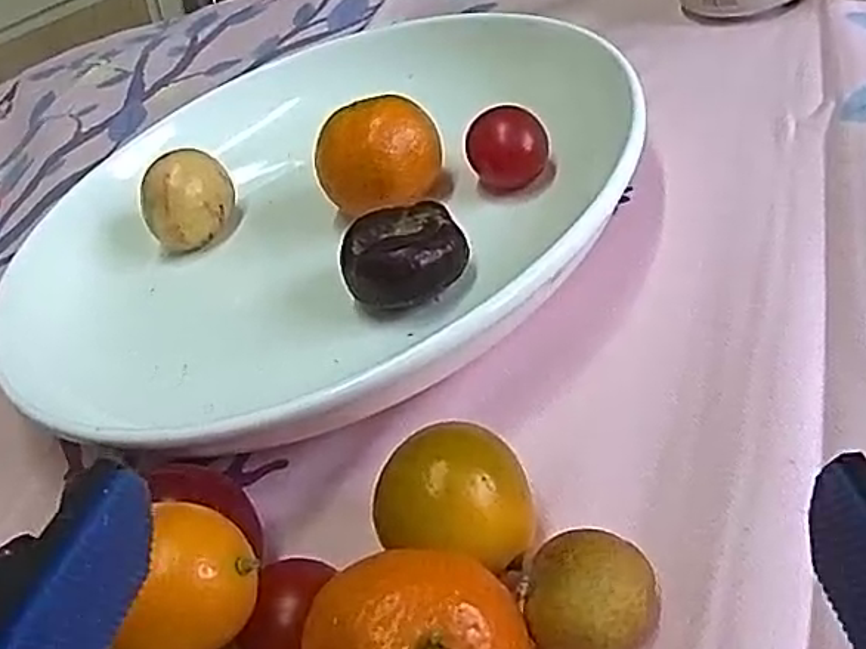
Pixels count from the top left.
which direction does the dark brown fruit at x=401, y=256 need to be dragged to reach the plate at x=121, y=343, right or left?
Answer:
left
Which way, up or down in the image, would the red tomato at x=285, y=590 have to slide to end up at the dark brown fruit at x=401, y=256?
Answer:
up
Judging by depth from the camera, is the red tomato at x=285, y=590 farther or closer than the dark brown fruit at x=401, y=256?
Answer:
closer
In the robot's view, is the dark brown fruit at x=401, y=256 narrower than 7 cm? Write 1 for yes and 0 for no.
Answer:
1
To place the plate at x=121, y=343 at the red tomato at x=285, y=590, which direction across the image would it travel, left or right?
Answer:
right
